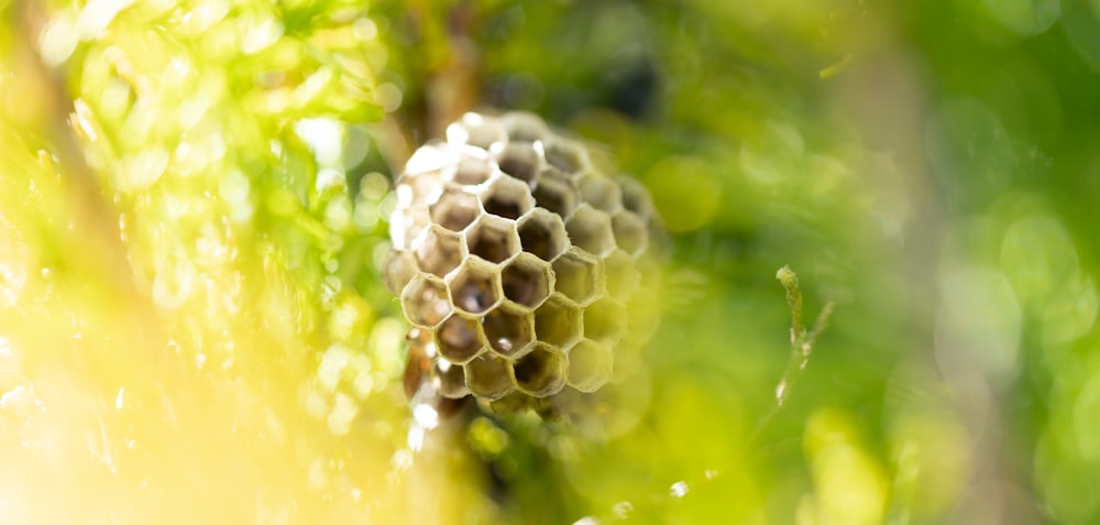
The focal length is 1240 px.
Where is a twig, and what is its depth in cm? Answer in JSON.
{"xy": [798, 346], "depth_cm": 14.5}
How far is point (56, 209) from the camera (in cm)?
16.9
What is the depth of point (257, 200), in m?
0.172
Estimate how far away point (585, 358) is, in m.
0.160
